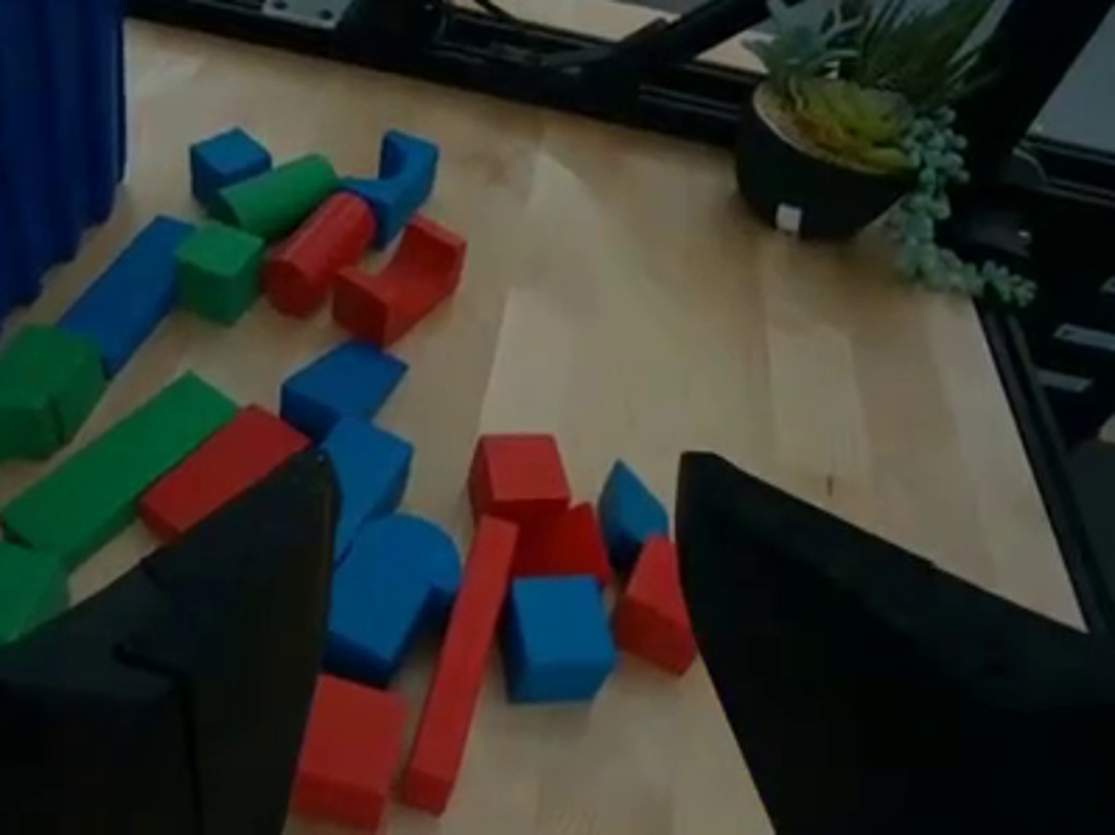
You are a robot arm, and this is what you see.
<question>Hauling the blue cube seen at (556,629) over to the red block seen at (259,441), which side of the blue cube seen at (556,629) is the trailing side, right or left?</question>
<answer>right</answer>
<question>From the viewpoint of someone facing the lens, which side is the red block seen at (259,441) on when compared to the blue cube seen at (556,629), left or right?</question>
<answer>right</answer>
